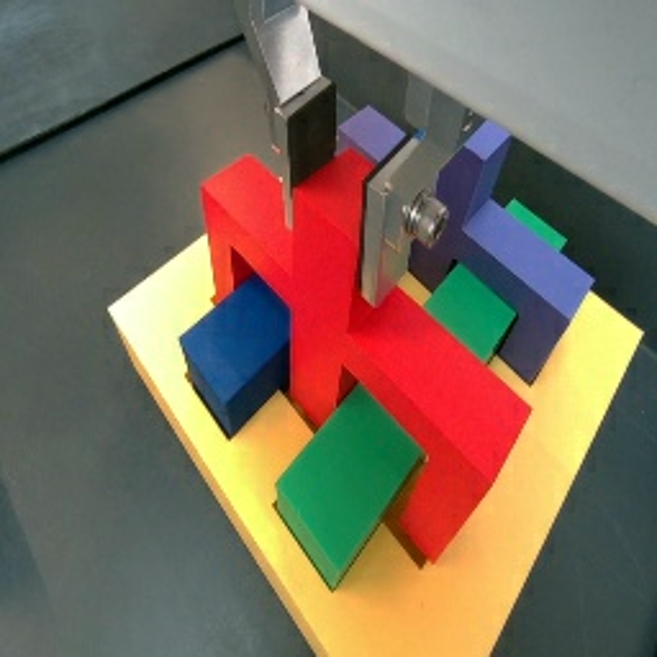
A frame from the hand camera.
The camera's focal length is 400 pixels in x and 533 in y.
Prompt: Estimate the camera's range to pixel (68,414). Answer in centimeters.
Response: 25.9 centimeters

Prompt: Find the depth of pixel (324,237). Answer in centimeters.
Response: 13.9 centimeters

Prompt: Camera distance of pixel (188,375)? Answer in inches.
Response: 8.5 inches

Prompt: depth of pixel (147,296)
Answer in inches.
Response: 9.3 inches

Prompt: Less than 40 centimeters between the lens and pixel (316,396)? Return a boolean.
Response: true

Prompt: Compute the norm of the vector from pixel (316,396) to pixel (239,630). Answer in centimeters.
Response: 10.4 centimeters

